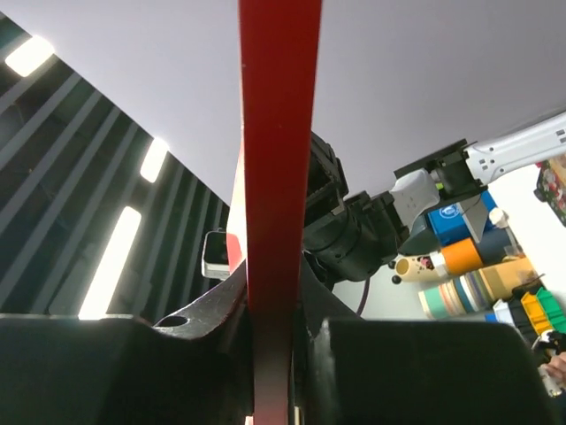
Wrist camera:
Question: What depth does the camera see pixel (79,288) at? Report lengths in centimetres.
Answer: about 205.8 cm

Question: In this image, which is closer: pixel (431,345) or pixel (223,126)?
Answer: pixel (431,345)

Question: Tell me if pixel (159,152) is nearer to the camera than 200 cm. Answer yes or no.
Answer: no

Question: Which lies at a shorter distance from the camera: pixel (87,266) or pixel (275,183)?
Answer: pixel (275,183)

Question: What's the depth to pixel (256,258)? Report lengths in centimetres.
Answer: about 7.9 cm

